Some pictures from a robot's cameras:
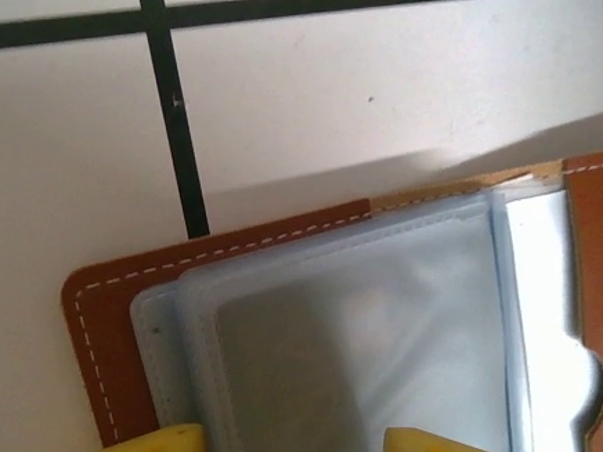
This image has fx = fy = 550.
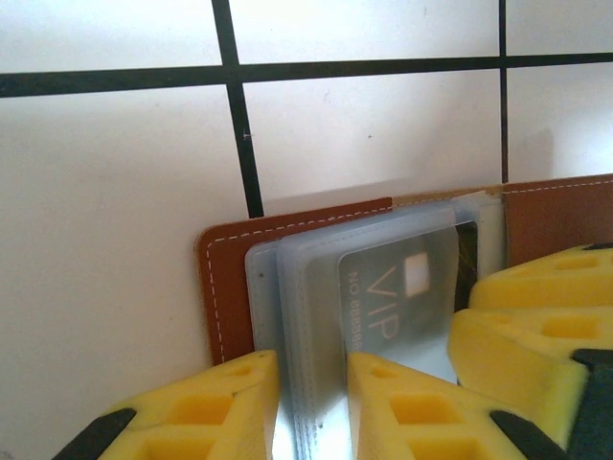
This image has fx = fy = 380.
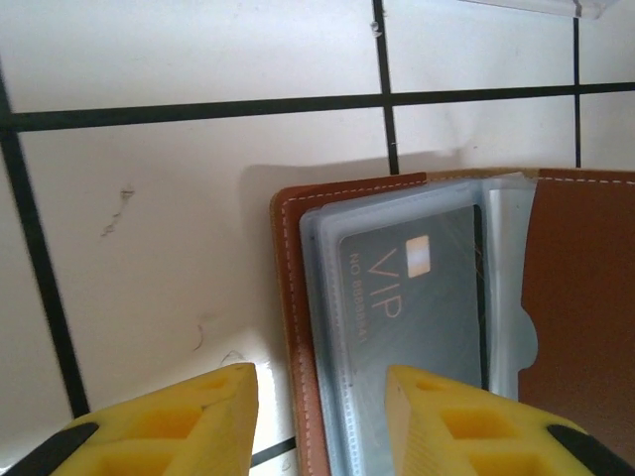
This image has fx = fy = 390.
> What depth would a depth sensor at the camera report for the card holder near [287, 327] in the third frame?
10.7 centimetres
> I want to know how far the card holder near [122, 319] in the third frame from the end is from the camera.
8.9 centimetres
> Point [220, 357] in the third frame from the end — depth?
8.7 centimetres
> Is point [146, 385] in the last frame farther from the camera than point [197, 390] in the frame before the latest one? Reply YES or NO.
YES
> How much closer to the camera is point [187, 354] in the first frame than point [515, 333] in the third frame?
4.4 centimetres
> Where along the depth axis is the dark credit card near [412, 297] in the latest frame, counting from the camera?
11.8 centimetres
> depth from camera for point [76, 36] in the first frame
8.7 centimetres
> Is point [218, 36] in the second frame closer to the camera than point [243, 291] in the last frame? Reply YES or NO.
YES
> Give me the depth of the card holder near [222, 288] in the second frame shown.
8.8 centimetres
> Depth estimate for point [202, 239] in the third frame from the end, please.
9.5 centimetres
